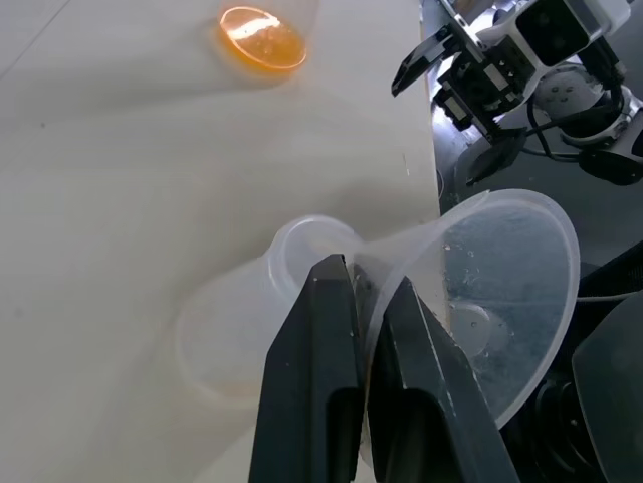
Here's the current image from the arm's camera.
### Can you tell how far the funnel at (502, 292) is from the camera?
Roughly 0.118 meters.

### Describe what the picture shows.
A black gripper holds a translucent plastic funnel beside a translucent container on a pale table, with a cup of orange liquid and another robot arm nearby.

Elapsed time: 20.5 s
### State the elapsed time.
20.5 s

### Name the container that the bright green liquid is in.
The liquid is orange, in a clear cup.

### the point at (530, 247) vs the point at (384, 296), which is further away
The point at (530, 247).

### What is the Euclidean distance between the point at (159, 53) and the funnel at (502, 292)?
Roughly 0.342 meters.

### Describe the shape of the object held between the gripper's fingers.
It is cone-shaped with a wide round opening.

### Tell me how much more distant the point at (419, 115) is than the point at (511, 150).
Roughly 0.154 meters.

